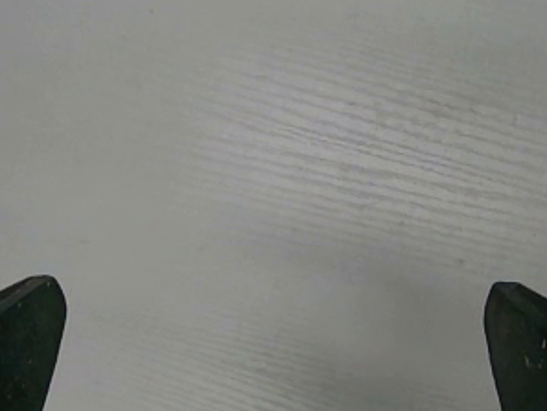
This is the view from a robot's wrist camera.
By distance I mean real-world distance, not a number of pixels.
> How far off is the spot at (x=507, y=244) from the spot at (x=98, y=155)? A rough figure will do.
My estimate is 175 mm.
> camera to the spot at (x=144, y=2) distance pls
A rough figure will do.
I'd say 312 mm.
> Report the depth value at the spot at (x=277, y=87). A rough figure will do.
I'd say 301 mm.
> Report the depth value at the spot at (x=155, y=109). A rough figure will do.
About 310 mm from the camera.
> From this vantage point, how far off is the spot at (x=507, y=244)? A rough figure will do.
Approximately 283 mm.
> distance from camera to the spot at (x=481, y=185)? A rough figure will do.
It's roughly 285 mm from the lens.
> How much distance separates the camera from the spot at (x=98, y=155)? A rough figure will do.
Looks like 314 mm.
